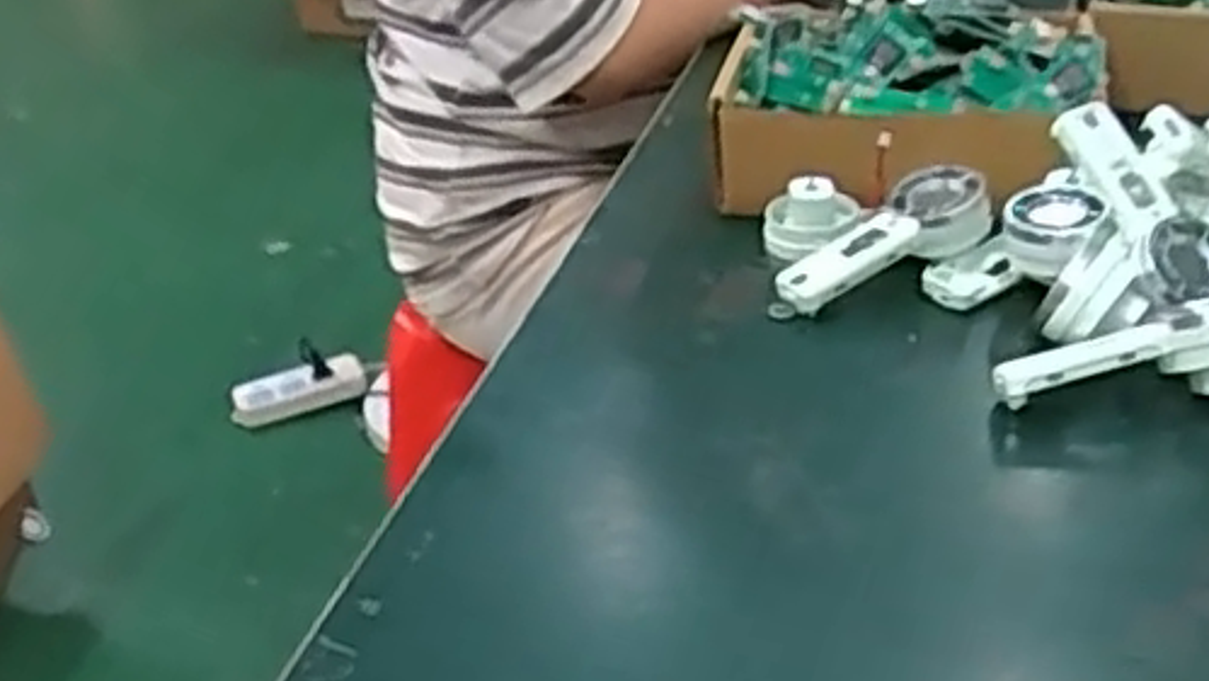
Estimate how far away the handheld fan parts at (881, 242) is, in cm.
59.8
